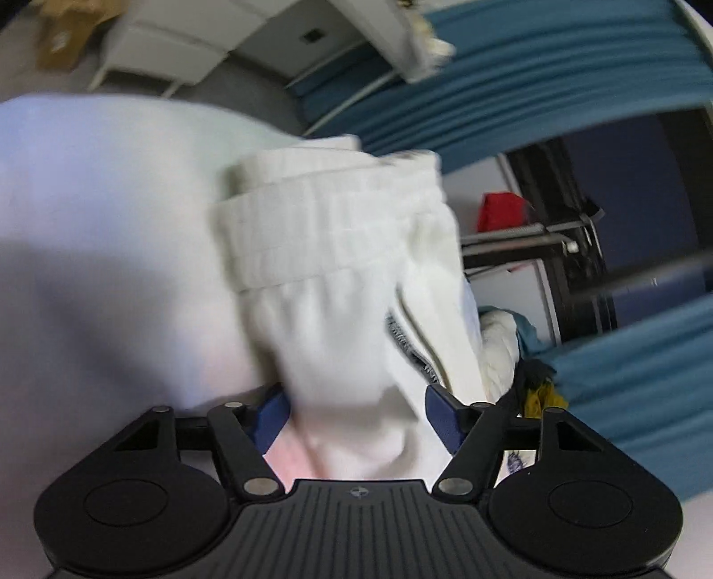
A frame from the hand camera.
Question: So how far away from us is pixel (567, 234) in this picture? Round it.
Answer: 111 centimeters

Question: Depth to pixel (294, 102), please. Round it.
Answer: 160 centimeters

Question: Assess if pixel (602, 299) is at a larger distance from the camera than pixel (545, 77). (yes/no)
Answer: yes

Question: What's the depth of pixel (452, 59) in this frame? Round it.
Answer: 128 centimeters

Question: From where this photo was taken, how far away is pixel (591, 209)? Round it.
Answer: 102 centimeters

Question: Estimate the distance from the camera to pixel (469, 120). Round it.
Answer: 133 centimeters

